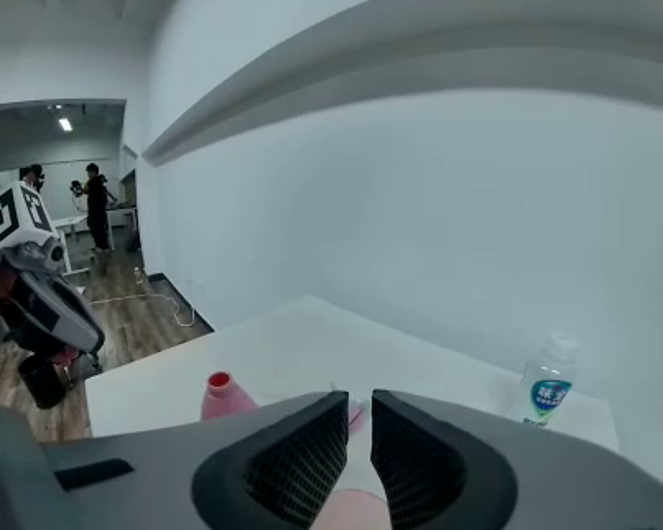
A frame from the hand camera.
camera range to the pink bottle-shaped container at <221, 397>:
8.3 in
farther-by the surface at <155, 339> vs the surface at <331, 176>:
40.5 in
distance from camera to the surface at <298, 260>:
33.9 in
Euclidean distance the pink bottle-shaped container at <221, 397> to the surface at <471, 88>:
25.2 in
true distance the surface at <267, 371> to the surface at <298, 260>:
18.5 in
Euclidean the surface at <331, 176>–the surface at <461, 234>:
15.6 in
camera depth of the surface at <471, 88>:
15.5 in
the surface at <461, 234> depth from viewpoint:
18.4 in
